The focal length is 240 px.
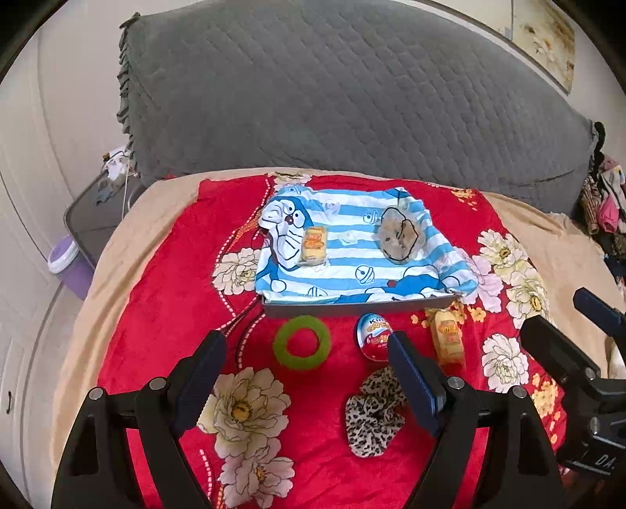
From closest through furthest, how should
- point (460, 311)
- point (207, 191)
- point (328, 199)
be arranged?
point (460, 311), point (328, 199), point (207, 191)

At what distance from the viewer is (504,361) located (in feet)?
0.89

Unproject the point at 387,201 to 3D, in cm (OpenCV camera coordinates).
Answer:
(16.1, -13.7, 46.7)

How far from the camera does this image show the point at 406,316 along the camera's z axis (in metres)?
0.35

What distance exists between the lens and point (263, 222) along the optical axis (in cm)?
41.4

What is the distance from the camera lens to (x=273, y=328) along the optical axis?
33.4 cm

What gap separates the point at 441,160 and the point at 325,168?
1.245ft

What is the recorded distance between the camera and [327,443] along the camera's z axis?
23.1 cm

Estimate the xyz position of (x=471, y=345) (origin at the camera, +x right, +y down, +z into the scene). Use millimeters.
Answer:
(250, 119, 298)

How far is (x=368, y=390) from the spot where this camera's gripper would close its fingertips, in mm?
168

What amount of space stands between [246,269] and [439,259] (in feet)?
1.08

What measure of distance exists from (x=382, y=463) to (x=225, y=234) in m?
0.44

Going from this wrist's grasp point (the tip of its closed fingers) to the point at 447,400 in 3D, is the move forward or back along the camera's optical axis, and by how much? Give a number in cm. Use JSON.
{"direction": "back", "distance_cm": 6.6}

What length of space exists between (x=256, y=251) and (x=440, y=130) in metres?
0.65

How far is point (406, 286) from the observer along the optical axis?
0.38 metres

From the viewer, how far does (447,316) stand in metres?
0.31

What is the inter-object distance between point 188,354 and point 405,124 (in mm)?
751

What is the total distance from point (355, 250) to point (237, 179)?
1.165ft

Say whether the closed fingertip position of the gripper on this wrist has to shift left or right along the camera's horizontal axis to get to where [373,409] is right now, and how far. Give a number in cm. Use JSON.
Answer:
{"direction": "right", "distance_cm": 7.2}

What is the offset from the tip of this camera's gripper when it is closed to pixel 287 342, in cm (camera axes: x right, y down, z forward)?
(-3.0, 6.6, 18.8)

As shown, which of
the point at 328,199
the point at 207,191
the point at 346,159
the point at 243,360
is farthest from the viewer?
the point at 346,159

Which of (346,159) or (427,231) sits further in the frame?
(346,159)

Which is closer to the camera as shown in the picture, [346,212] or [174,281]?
[174,281]

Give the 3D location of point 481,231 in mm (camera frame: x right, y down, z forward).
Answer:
(404, -86, 459)

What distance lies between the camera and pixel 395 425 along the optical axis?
0.705 feet

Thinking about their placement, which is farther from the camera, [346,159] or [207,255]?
[346,159]

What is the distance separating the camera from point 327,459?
0.708 feet
